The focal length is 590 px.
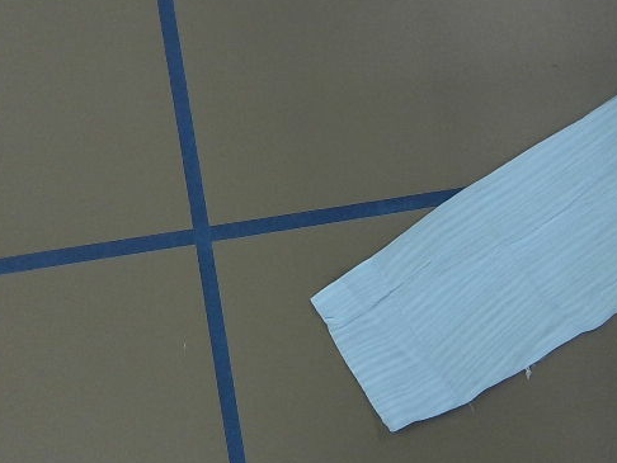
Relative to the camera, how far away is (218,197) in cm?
37.7

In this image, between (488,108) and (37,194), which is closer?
(37,194)

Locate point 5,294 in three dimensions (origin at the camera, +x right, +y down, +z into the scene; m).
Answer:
(-0.181, 0.038, 0.360)

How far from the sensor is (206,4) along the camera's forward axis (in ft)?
1.266

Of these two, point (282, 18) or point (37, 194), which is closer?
point (37, 194)

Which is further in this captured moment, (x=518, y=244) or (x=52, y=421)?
(x=518, y=244)

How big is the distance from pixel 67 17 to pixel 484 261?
0.309 m

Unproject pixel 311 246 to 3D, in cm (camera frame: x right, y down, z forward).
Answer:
(0.2, 1.0, 38.0)

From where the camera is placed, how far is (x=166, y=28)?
38.2 centimetres

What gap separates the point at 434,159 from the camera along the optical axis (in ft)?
1.288

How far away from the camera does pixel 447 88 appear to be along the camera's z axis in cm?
39.7

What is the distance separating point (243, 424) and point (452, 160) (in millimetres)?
218

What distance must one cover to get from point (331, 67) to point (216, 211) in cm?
12.1

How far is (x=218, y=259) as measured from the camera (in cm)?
37.4

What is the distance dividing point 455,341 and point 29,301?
0.871 feet

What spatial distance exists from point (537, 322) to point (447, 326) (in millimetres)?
62

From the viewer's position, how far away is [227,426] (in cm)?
36.6

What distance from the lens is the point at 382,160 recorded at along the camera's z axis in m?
0.389

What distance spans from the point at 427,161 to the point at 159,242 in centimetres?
18.1

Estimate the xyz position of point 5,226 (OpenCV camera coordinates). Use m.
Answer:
(-0.183, -0.003, 0.363)

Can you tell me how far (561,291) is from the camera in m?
0.391
